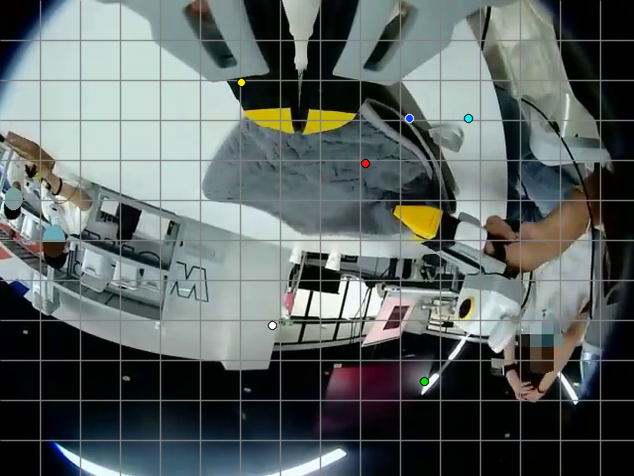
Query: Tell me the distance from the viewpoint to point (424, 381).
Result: 72.5 cm
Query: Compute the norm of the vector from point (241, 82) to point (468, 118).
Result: 15.6 cm
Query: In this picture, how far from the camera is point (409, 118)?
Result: 13.6 cm
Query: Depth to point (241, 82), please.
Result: 6.0 cm
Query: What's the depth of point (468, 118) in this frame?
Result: 10.8 cm
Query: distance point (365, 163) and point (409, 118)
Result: 5.6 cm
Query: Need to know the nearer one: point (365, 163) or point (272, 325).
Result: point (365, 163)
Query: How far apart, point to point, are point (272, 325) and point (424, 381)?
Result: 243.2 cm
